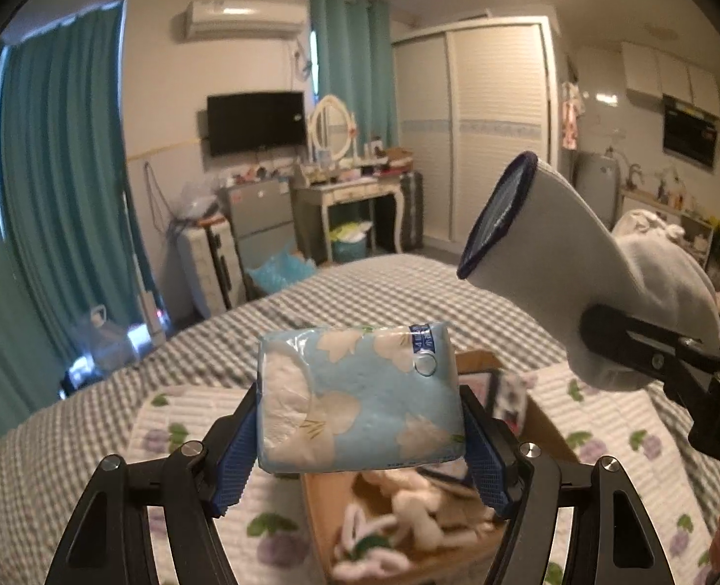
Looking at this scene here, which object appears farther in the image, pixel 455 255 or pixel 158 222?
pixel 455 255

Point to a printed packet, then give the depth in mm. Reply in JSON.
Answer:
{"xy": [507, 398], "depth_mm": 233}

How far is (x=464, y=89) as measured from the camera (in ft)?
6.236

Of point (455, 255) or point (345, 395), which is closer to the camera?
point (345, 395)

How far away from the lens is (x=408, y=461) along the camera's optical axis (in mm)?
84

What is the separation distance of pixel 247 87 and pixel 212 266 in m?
1.279

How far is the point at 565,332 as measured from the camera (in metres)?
0.098

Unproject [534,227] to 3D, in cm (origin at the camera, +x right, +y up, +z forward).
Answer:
(5.6, 2.2, 8.4)

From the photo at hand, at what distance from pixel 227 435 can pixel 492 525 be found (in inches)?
9.45

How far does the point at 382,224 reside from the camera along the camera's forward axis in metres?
2.555

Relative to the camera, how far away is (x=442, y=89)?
205.8 centimetres

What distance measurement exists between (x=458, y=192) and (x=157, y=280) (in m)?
2.373

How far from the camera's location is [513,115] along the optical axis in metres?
1.715

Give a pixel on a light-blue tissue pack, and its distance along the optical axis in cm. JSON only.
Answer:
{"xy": [356, 398], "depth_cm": 9.5}

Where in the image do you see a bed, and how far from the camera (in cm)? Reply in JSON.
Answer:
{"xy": [411, 295], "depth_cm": 57.3}

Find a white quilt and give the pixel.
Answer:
(622, 423)

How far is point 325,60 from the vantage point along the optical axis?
1.869 m

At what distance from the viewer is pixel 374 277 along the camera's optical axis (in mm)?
652

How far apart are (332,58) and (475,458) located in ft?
8.788

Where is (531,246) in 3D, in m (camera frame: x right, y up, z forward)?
(0.056, 0.016, 0.087)

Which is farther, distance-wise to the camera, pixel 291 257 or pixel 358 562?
pixel 291 257
